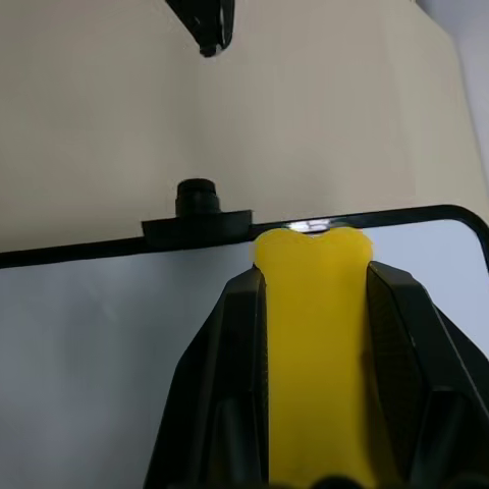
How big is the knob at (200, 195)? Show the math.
True size ≈ 1.1 cm
Endpoints: (176, 199), (216, 194)
Size in pixels = √((216 - 176)² + (199 - 194)²) = 40 px
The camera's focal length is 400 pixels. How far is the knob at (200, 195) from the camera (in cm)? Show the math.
Depth = focal length · true size / size in pixels = 400 · 1.1 / 40 = 11.0 cm
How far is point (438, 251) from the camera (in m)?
0.119
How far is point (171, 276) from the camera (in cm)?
11.0
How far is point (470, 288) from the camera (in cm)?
11.7
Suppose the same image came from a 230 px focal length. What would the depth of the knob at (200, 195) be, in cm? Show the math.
Depth = focal length · true size / size in pixels = 230 · 1.1 / 40 = 6.3 cm
